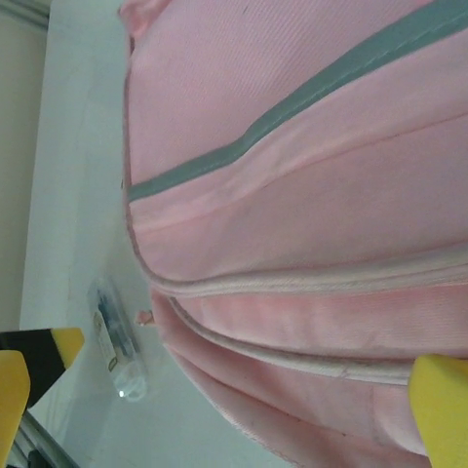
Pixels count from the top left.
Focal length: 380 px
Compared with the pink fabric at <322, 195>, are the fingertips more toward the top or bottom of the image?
Bottom.
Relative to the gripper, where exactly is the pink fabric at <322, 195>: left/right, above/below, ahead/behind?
3.3 cm right / 2.8 cm up / 4.7 cm forward.
